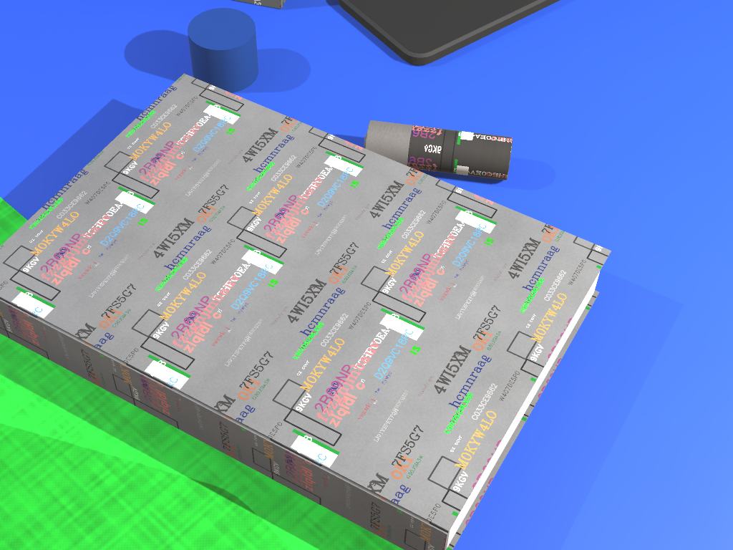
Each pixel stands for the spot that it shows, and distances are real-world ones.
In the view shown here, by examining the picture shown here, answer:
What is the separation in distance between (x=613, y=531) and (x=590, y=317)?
0.104 m

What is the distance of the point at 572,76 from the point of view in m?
0.601

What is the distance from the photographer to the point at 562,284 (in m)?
0.467

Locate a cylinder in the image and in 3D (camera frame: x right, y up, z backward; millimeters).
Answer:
(224, 49), at (-72, 114, -565)

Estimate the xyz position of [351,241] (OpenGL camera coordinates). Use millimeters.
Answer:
(-6, 14, -480)

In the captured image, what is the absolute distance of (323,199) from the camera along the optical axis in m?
0.496

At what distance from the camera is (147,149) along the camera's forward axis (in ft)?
1.687

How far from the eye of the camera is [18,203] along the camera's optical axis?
0.533 m

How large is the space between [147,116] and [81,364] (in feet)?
0.435

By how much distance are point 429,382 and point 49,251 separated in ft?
0.562

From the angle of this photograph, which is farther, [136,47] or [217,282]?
[136,47]

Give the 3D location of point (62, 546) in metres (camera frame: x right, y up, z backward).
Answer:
(-0.114, -0.102, -0.418)

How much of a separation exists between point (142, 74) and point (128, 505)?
257 mm

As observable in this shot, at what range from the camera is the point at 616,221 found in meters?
0.533

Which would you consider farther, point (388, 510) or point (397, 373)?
point (397, 373)

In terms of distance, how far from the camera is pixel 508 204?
1.768 feet

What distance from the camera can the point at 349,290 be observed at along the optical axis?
0.463m
